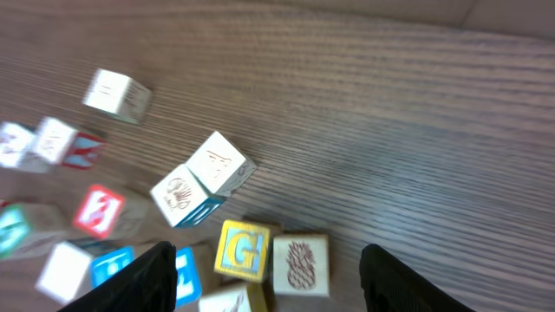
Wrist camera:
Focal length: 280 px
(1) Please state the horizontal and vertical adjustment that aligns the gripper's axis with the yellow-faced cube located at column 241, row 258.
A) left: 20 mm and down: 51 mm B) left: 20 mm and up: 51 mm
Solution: A
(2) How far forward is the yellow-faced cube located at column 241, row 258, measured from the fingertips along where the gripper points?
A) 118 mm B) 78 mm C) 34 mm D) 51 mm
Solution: D
